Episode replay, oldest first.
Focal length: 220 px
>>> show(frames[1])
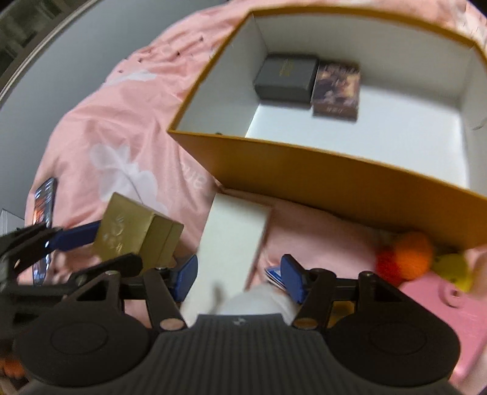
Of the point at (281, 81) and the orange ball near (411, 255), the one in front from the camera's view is the orange ball near (411, 255).
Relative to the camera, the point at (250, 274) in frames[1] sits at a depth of 0.207 m.
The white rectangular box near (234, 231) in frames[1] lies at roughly 0.219 m from the camera.
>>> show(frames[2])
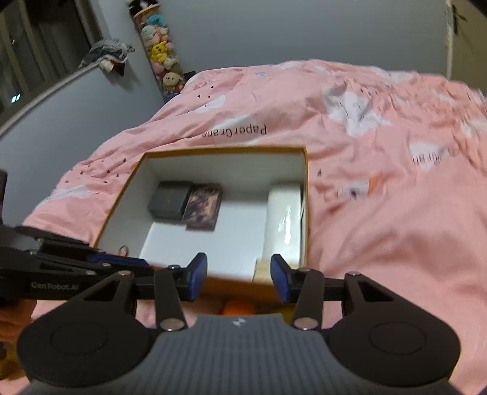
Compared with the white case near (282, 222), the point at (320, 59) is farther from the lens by 1.169 m.
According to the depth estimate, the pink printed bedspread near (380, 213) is 0.258 m from the camera.
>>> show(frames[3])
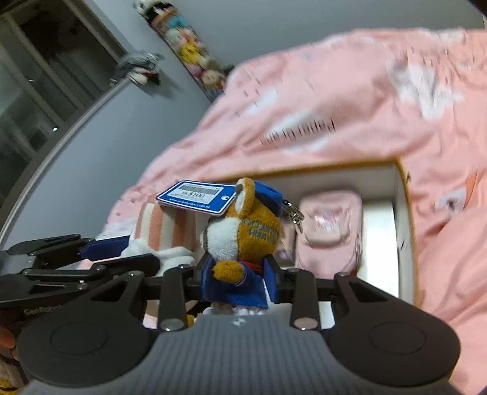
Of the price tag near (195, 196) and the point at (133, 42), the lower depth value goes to the price tag near (195, 196).
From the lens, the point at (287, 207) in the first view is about 0.221 m away.
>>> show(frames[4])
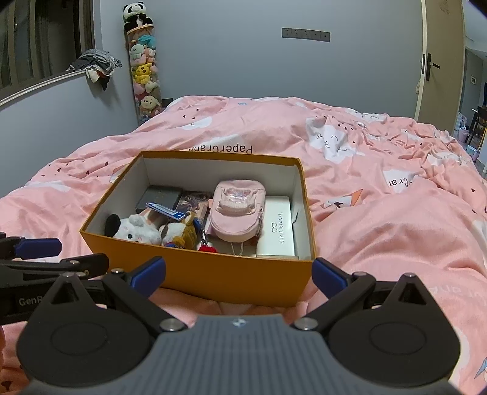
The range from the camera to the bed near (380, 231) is 0.255 m.
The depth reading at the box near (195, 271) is 0.255 m.
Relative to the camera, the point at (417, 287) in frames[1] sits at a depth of 0.144 m.
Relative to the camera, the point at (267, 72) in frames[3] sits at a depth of 0.716 m.
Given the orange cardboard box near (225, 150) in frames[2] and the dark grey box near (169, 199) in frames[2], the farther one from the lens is the dark grey box.
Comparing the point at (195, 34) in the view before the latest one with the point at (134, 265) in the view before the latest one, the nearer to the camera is the point at (134, 265) in the view before the latest one.
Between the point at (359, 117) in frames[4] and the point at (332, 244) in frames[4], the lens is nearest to the point at (332, 244) in frames[4].
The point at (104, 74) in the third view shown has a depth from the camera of 1.440 m.
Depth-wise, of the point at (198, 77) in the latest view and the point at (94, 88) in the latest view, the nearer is the point at (94, 88) in the latest view.
